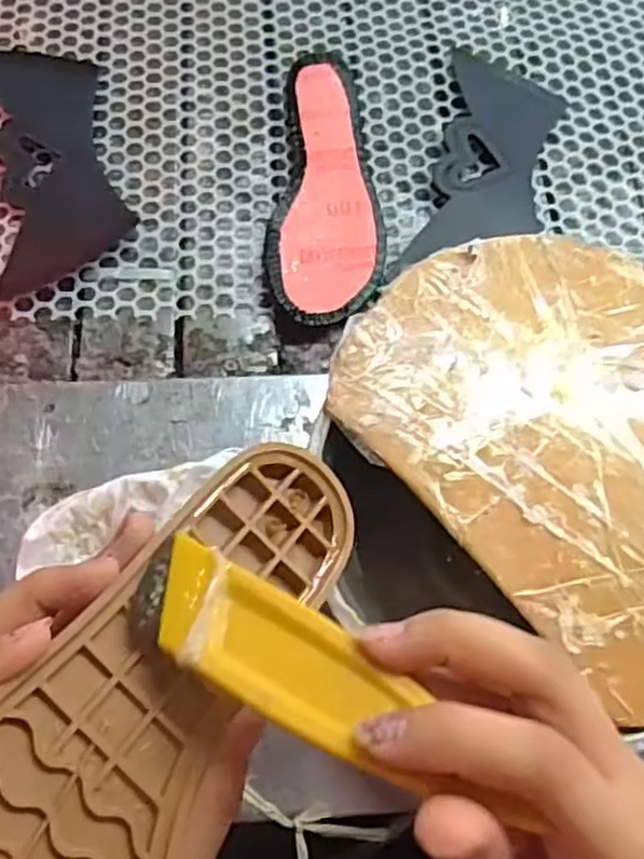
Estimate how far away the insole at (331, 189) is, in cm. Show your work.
Edge pixels: (335, 54), (314, 326)
True size ≈ 19.3 cm
Size in pixels = √((335 − 314)² + (326 − 54)²) = 273 px
Focal length ≈ 750 px
Depth = focal length × true size ÷ size in pixels = 750 × 19.3 ÷ 273 = 53.0 cm
